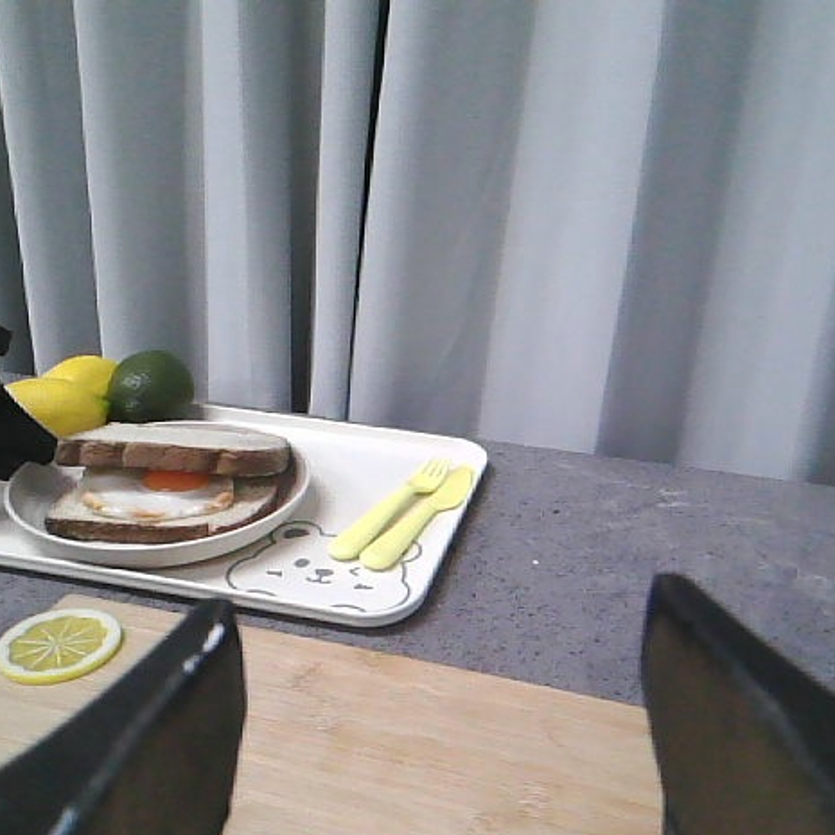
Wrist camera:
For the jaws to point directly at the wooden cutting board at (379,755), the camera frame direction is down.
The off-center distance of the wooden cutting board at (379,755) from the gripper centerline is 2.8 centimetres to the left.
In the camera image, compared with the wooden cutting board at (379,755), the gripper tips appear higher.
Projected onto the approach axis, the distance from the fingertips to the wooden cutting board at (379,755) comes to 21.4 centimetres.
